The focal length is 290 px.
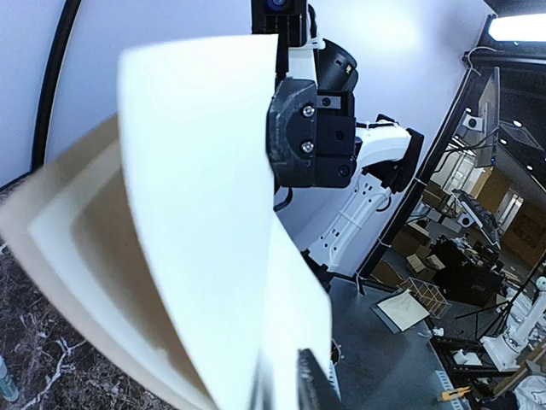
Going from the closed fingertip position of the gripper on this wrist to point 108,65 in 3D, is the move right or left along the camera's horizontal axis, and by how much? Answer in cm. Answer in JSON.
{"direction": "left", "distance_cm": 38.5}

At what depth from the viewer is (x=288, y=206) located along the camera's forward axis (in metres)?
0.752

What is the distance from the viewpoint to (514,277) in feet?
10.767

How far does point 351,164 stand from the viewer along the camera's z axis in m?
0.187

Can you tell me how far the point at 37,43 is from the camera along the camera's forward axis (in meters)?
0.471

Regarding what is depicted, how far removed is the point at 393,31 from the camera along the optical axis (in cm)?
56.0

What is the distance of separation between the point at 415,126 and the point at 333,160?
60.3 cm

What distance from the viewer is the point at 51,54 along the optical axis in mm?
535

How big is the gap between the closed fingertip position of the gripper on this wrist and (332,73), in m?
0.237

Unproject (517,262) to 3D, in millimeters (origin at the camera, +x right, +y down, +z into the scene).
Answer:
(4016, 901, 3411)

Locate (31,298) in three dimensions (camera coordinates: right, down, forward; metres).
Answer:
(-0.380, 0.149, 0.351)

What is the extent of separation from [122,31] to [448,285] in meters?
3.643

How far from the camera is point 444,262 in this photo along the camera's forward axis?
3.072 metres

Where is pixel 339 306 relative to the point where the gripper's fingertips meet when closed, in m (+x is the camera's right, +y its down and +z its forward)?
(0.186, 0.200, 0.609)

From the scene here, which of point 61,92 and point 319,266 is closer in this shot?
point 319,266

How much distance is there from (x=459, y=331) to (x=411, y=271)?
94.6 centimetres

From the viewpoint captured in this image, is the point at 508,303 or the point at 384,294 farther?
the point at 508,303

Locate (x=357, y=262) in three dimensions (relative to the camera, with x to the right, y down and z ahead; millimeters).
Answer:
(273, 168, 832)

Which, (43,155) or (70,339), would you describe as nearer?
(70,339)

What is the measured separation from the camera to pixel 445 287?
2.887 meters

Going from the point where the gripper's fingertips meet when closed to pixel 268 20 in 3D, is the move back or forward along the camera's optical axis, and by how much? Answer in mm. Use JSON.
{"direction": "forward", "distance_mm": 73}

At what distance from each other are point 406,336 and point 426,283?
2607 millimetres

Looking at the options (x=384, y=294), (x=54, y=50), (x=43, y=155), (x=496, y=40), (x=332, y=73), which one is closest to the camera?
(x=332, y=73)

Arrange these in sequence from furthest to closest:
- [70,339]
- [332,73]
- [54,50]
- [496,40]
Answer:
1. [54,50]
2. [496,40]
3. [70,339]
4. [332,73]

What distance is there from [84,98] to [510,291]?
4810 millimetres

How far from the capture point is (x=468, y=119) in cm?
62.6

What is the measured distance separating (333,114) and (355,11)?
538mm
